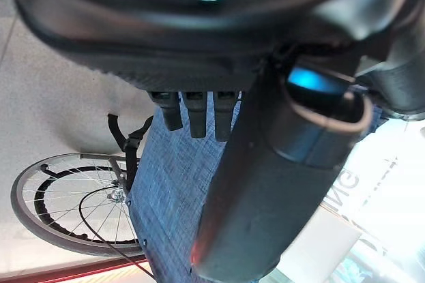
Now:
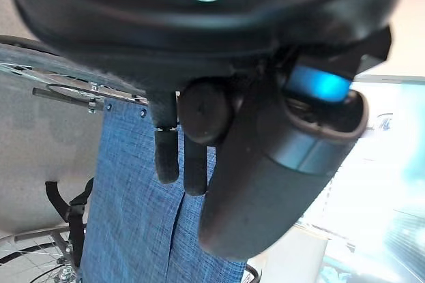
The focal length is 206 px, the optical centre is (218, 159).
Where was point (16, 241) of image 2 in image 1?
[81, 158]
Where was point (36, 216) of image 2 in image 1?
[98, 142]
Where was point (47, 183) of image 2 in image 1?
[109, 115]
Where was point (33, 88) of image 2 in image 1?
hidden
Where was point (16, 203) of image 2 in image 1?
[83, 126]
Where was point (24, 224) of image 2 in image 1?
[88, 146]
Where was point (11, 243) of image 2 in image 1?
[78, 159]
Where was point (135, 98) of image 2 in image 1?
hidden
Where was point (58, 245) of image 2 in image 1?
[114, 170]
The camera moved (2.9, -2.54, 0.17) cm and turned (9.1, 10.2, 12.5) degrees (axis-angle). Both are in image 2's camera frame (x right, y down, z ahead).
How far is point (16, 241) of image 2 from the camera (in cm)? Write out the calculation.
In image 1: (81, 158)
Lens distortion: small
Without the rotation = (81, 158) rotated by (-9.1, -10.2, -12.5) degrees = (23, 233)
Disparity in y = 233 − 241 = -8 px, too small to triangulate
Estimated depth ≈ 60.6 cm
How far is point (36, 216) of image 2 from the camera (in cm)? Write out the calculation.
In image 1: (98, 142)
Lens distortion: small
Without the rotation = (98, 142) rotated by (-9.1, -10.2, -12.5) degrees = (44, 209)
Disparity in x = 44 − 36 = 8 px, too small to triangulate
Estimated depth ≈ 68.5 cm
